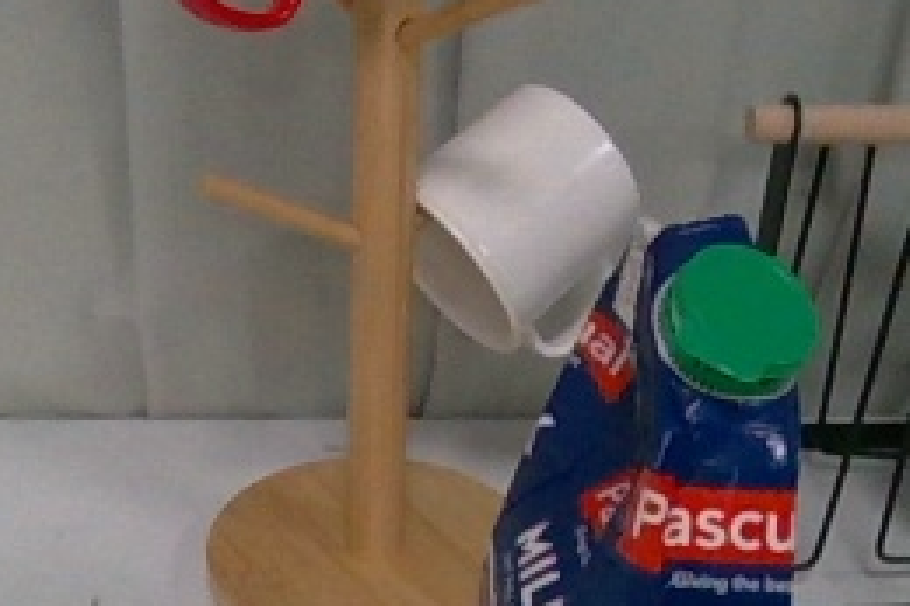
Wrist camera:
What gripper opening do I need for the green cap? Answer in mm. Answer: 31 millimetres
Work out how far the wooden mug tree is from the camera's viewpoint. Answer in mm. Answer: 517 millimetres
